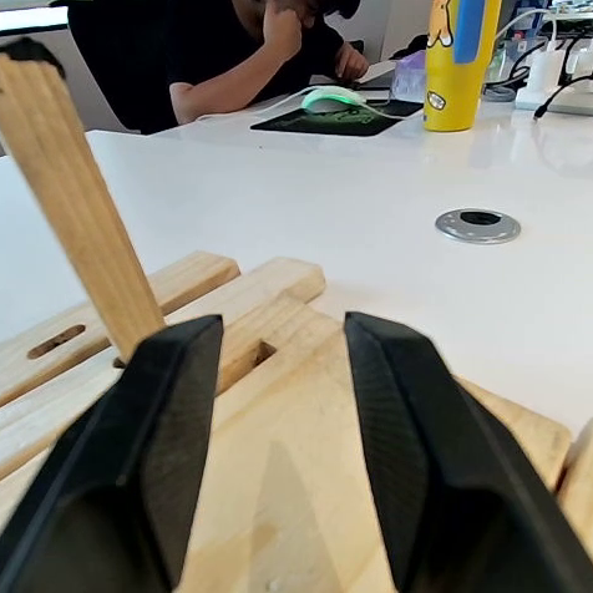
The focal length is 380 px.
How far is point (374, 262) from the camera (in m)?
0.263
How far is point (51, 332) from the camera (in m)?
0.206
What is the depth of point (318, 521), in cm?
10.7
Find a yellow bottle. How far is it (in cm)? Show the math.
Position in the image: (462, 23)
Opposite edges: (426, 58), (487, 65)
Size in the image = sqrt((487 - 426)^2 + (65 - 58)^2) = 61 px
Physical size ≈ 7.6 cm
Depth = focal length * physical size / size in the image = 380 * 7.6 / 61 = 47.3 cm
